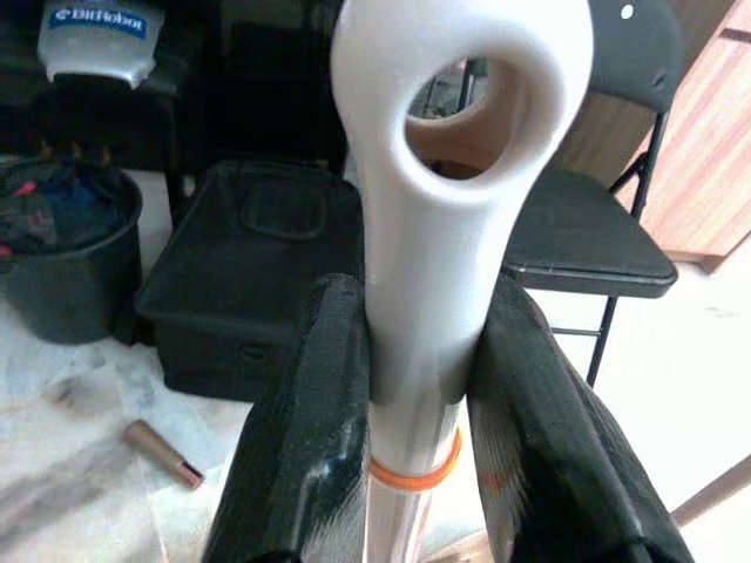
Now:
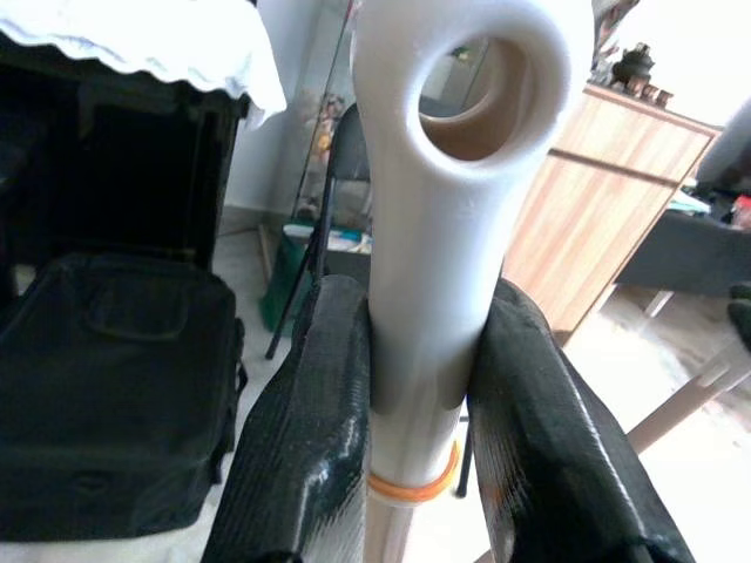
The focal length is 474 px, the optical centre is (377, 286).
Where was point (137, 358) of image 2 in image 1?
[284, 253]
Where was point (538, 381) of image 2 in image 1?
on the gripper
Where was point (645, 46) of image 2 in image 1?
out of view
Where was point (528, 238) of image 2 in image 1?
[684, 144]
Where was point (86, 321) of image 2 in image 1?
[241, 220]
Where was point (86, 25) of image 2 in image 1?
out of view
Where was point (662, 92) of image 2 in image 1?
out of view
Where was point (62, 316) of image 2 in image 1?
[222, 214]
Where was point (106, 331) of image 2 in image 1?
[257, 228]
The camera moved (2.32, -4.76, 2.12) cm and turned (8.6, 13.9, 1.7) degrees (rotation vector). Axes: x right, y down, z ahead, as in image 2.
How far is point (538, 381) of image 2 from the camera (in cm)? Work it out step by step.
In image 1: it moves with the camera, so can't triangulate
Depth by eye ≈ 6.4 cm
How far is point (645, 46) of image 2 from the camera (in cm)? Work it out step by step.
In image 1: out of view, so can't triangulate
Depth by eye ≈ 125.2 cm
